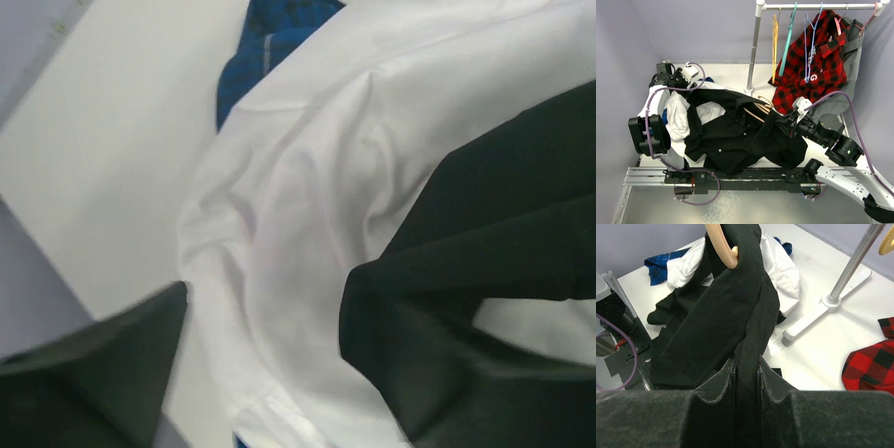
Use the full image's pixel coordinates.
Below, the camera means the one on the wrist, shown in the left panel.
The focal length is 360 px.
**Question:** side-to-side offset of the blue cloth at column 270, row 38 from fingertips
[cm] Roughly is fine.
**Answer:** 1 to the left

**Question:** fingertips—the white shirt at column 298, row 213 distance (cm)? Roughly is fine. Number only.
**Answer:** 5

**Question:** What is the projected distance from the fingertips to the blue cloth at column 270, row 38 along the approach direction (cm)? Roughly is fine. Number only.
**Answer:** 17

